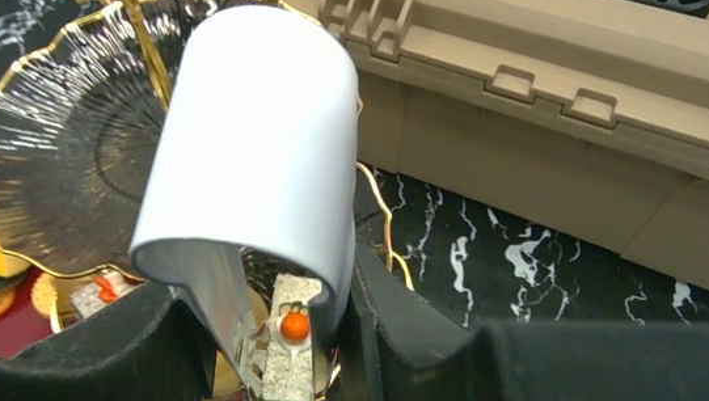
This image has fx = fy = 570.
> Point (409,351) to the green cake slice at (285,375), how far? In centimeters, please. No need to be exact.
5 centimeters
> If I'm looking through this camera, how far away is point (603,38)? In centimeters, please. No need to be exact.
34 centimeters
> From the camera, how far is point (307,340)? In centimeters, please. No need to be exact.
11 centimeters
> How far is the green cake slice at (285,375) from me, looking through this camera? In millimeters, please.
111 millimeters
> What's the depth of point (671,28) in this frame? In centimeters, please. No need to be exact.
33 centimeters
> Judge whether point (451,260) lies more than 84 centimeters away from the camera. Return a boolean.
False
